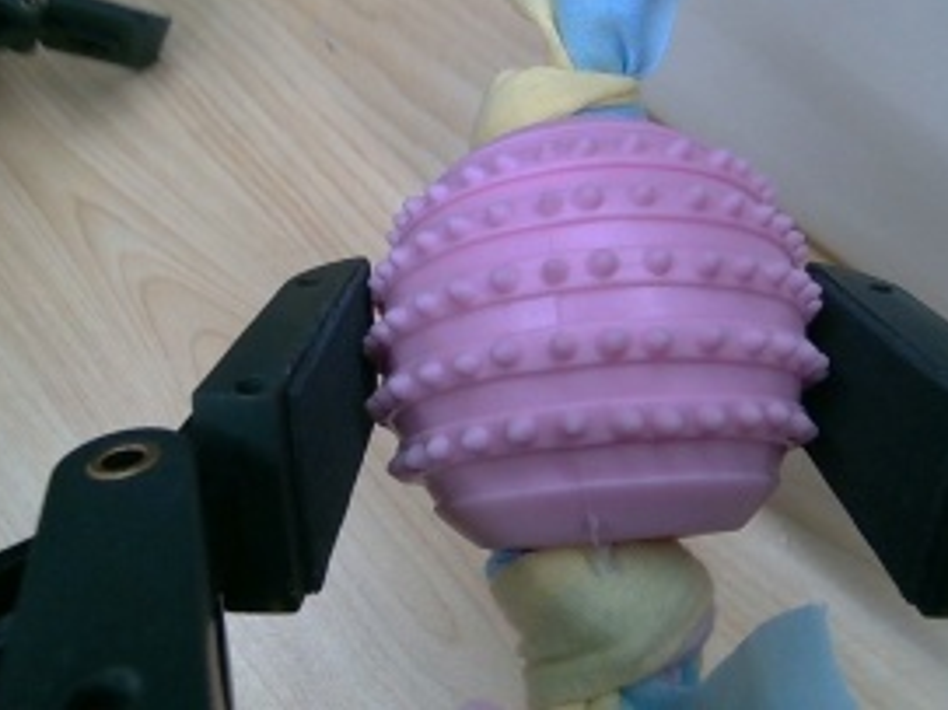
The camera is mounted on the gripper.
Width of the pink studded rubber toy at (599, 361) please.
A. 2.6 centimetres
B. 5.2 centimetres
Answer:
B. 5.2 centimetres
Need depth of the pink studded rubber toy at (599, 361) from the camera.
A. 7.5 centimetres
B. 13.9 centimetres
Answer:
A. 7.5 centimetres
